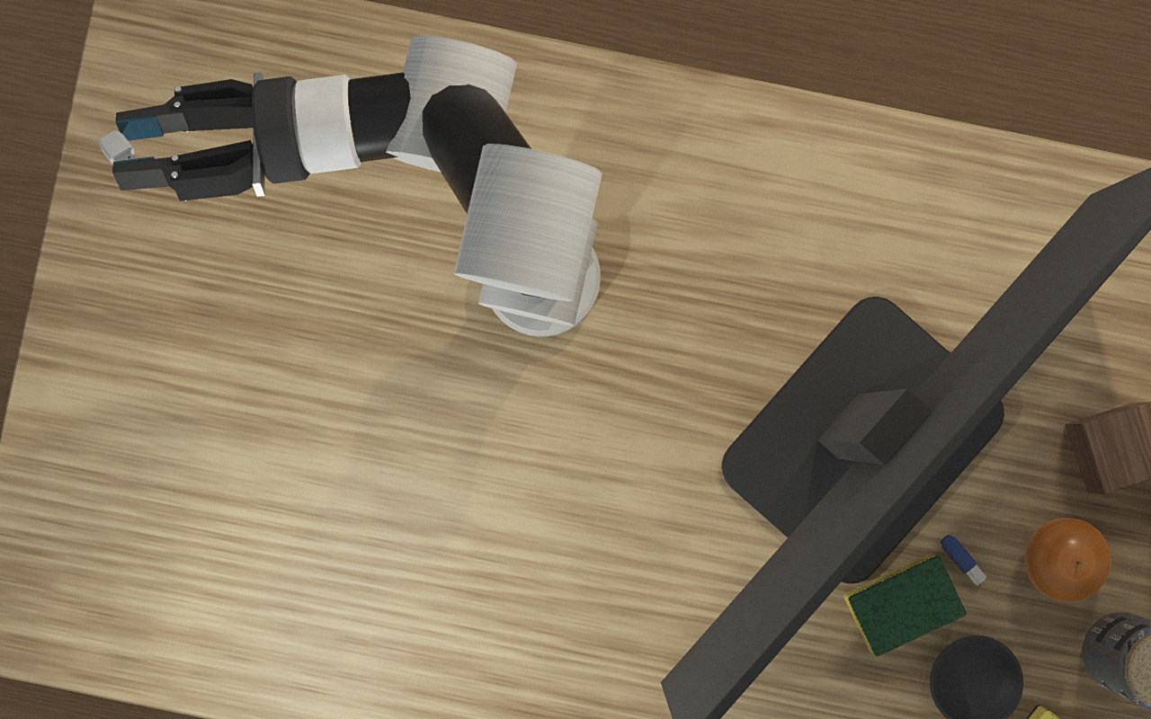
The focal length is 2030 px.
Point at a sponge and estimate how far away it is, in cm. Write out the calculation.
Location: (905, 604)
Edge pixels: (857, 626), (952, 582)
Size in pixels = sqrt((952 - 857)^2 + (626 - 582)^2) = 105 px
Real size ≈ 9.1 cm
Depth = focal length * real size / size in pixels = 2030 * 9.1 / 105 = 175.9 cm
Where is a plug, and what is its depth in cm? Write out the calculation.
Location: (962, 559)
Edge pixels: (944, 537), (981, 581)
Size in pixels = sqrt((981 - 944)^2 + (581 - 537)^2) = 57 px
Real size ≈ 5.1 cm
Depth = focal length * real size / size in pixels = 2030 * 5.1 / 57 = 181.6 cm
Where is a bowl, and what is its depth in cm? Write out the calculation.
Location: (977, 679)
Edge pixels: (930, 677), (1022, 677)
Size in pixels = 1022 - 930 = 92 px
Real size ≈ 8.1 cm
Depth = focal length * real size / size in pixels = 2030 * 8.1 / 92 = 178.7 cm
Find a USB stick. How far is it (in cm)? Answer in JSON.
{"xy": [116, 146], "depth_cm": 148.9}
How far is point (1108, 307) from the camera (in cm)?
182.5
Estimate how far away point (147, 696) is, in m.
1.814
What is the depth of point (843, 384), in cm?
181.3
